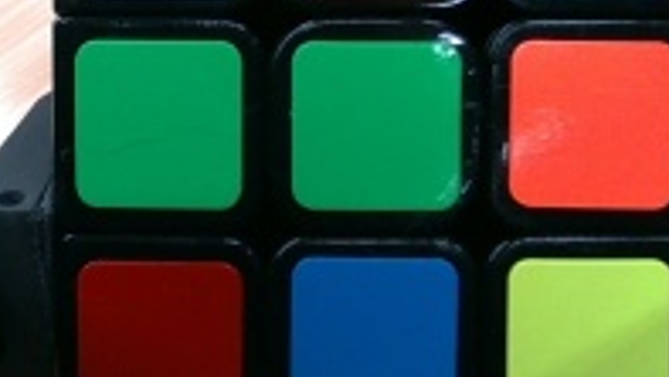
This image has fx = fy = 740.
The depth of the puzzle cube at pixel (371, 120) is 73 mm.
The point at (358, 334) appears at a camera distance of 76 mm.
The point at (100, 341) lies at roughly 75 mm from the camera.
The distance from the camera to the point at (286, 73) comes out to 71 mm.
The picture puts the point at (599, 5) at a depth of 72 mm.
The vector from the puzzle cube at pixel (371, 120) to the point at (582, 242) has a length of 24 mm.
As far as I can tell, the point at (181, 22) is 70 mm from the camera.
